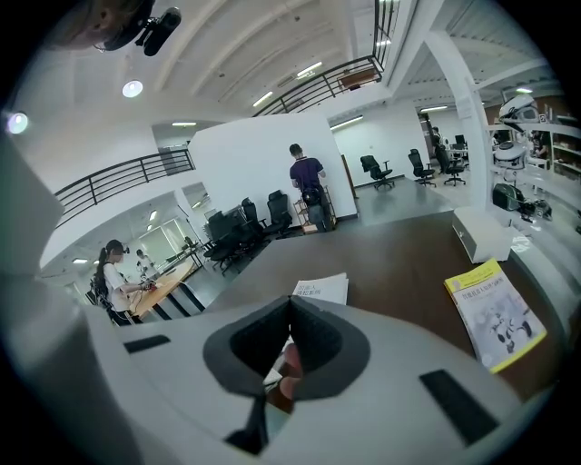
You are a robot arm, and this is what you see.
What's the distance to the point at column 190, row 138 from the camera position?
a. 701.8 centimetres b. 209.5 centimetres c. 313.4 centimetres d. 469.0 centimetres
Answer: d
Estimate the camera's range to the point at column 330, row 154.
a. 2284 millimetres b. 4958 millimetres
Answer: a
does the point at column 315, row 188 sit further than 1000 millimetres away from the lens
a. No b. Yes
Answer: b
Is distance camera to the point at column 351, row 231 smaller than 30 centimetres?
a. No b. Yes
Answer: a
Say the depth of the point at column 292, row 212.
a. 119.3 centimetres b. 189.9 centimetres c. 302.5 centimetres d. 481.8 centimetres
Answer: c
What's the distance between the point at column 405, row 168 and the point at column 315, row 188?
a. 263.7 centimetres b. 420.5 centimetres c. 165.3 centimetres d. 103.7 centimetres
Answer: b
